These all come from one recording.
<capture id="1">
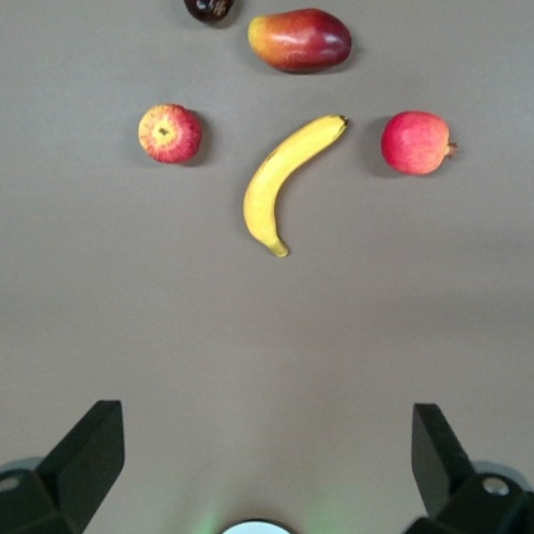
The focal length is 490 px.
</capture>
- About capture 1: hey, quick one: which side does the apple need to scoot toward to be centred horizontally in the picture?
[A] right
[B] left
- [A] right
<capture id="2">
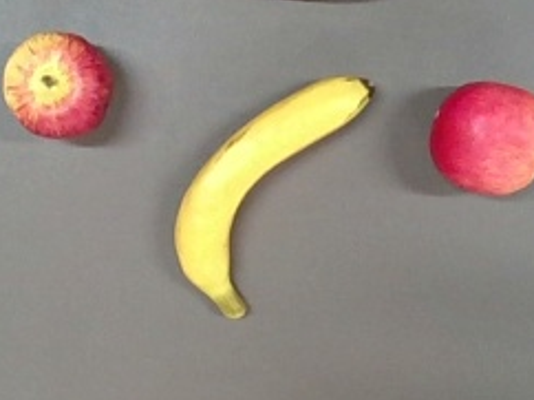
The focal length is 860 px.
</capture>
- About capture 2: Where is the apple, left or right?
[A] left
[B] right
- [A] left
